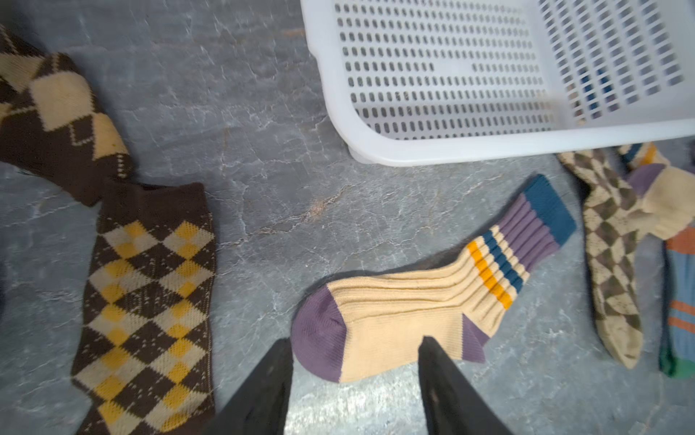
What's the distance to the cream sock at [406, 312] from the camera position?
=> I'd say 22.1 cm.
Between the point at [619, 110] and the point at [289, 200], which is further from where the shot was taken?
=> That would be the point at [619, 110].
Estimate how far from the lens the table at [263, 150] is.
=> The camera is 21.7 cm from the table at [263, 150].
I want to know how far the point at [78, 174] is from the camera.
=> Depth: 17.2 cm.
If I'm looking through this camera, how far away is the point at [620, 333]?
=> Somewhere near 26.6 cm.
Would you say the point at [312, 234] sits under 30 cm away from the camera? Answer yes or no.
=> Yes
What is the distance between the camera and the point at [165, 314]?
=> Looks like 17.1 cm.
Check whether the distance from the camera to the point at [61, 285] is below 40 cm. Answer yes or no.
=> Yes
